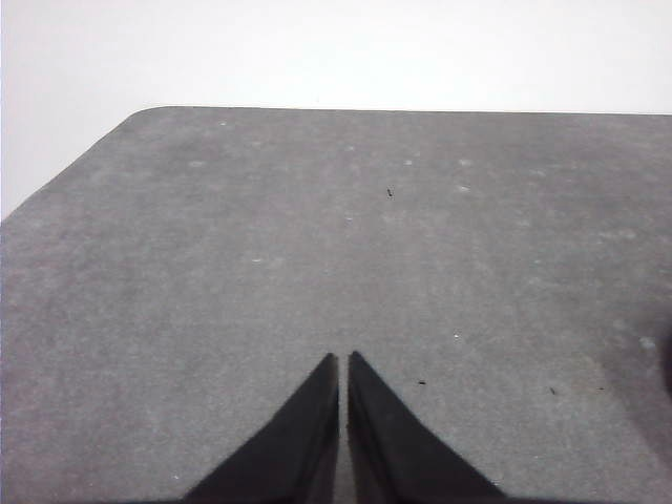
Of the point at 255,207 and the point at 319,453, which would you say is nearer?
the point at 319,453

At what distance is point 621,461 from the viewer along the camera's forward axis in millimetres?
231

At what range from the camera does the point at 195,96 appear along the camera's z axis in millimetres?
696

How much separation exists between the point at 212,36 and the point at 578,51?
509mm

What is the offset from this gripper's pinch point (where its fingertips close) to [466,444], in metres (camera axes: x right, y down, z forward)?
(0.060, 0.066, 0.115)

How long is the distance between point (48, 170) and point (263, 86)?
14.46 inches

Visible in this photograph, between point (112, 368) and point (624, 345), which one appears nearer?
point (112, 368)

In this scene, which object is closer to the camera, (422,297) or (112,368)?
(112,368)

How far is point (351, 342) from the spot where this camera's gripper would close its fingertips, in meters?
0.18

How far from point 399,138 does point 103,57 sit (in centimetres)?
42.6

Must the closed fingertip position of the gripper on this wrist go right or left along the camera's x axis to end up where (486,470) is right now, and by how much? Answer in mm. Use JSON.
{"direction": "right", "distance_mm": 66}

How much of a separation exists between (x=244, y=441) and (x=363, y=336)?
3.90 inches

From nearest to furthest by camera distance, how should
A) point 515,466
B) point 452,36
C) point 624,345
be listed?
point 515,466 < point 624,345 < point 452,36

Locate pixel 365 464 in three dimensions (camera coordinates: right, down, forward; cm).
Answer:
(0.4, 4.2, 9.4)

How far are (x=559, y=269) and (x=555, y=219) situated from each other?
84 mm

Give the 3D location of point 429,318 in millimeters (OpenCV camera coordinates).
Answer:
(57, 44, 318)

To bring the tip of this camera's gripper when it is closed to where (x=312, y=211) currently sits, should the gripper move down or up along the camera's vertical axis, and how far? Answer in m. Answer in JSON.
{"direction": "up", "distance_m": 0.068}

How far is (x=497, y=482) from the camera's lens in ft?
0.73

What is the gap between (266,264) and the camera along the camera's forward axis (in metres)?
0.37

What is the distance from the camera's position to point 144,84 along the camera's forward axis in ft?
2.25

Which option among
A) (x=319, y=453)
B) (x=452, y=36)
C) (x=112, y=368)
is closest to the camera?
(x=319, y=453)

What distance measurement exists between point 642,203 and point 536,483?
35.7 cm

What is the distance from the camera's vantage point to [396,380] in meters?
0.27

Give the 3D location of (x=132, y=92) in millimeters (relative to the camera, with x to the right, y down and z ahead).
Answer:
(-304, -230, 691)

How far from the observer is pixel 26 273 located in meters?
0.35

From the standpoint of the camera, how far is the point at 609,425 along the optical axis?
24.9 cm

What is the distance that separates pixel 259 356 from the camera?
286 mm
